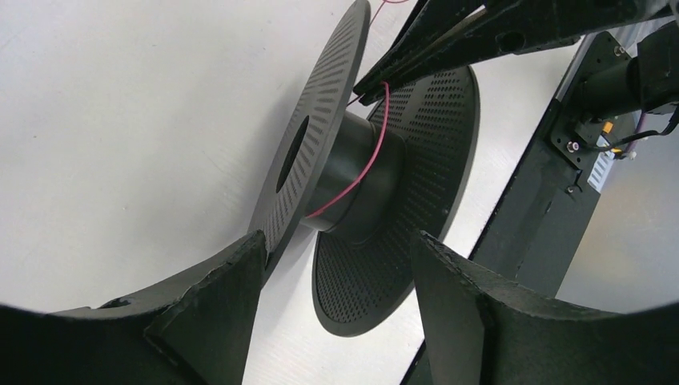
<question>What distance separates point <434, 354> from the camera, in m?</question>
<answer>The depth is 0.114 m.</answer>
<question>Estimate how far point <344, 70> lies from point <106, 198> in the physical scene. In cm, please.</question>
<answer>Somewhere around 24.0 cm.</answer>
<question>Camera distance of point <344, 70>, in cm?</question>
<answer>Point <344, 70> sits about 14.1 cm away.</answer>
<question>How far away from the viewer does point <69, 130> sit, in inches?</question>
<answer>Its depth is about 10.7 in.</answer>
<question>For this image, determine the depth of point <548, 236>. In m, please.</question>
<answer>It's roughly 0.430 m from the lens.</answer>
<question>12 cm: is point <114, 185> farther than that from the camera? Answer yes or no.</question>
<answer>Yes.</answer>
